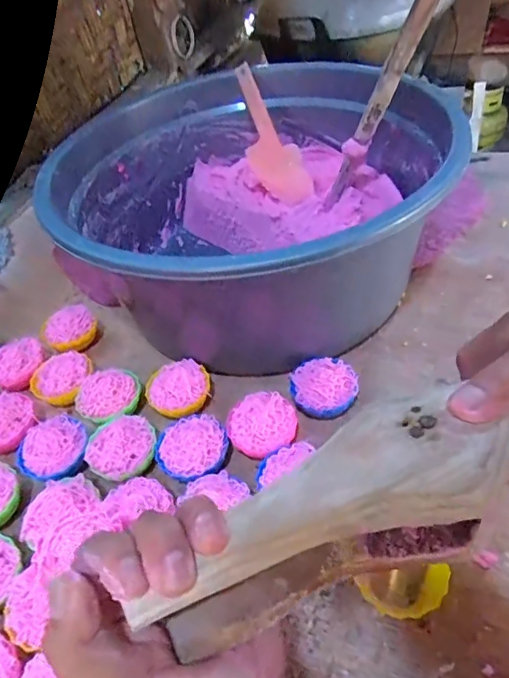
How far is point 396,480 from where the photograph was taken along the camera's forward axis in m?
0.206

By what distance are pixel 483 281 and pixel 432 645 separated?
36.7 centimetres

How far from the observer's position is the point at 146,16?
1023 mm

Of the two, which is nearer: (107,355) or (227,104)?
(107,355)

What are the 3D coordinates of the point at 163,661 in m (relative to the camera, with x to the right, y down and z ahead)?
(-0.038, 0.133, 0.201)

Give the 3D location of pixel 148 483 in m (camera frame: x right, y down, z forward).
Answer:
(-0.085, 0.115, 0.388)

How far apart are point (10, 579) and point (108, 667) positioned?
0.712 feet

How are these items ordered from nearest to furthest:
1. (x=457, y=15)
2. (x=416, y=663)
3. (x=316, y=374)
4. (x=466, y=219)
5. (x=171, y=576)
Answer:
(x=171, y=576) < (x=416, y=663) < (x=316, y=374) < (x=466, y=219) < (x=457, y=15)

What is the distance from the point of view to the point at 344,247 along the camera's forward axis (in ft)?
1.129

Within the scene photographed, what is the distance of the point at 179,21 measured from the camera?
3.554ft

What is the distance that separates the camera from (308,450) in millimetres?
395

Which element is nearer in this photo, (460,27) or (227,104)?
(227,104)

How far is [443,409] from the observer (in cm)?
23.2

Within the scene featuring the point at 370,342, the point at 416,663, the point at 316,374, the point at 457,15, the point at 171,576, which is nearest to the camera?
the point at 171,576

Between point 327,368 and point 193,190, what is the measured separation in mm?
330

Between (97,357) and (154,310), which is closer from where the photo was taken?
(154,310)

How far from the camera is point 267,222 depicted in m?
0.540

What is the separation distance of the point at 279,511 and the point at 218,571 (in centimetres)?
3.3

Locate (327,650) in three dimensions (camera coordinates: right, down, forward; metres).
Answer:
(0.048, 0.206, 0.321)

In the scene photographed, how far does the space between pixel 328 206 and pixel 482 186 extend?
0.253 meters

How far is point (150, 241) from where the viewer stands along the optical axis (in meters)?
0.637

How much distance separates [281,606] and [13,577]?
24.0 centimetres

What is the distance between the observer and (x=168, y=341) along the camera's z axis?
501mm
